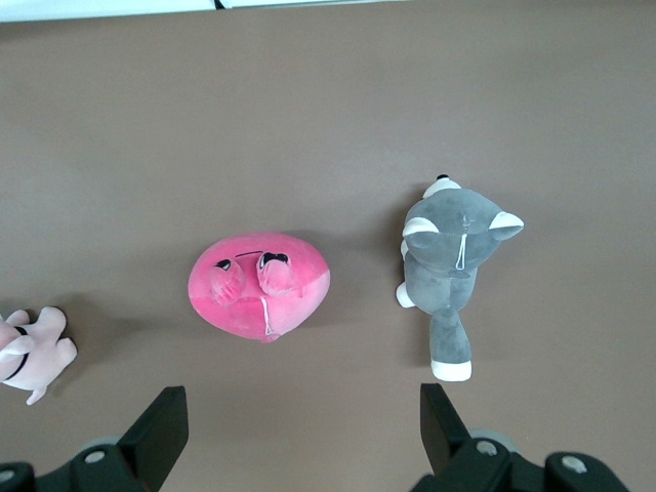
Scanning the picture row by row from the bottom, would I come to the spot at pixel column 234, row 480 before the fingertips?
yes
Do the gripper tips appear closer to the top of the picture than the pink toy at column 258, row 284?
no
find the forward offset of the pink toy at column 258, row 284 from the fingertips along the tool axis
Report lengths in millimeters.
about 305 mm
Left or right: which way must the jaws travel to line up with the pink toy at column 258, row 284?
left
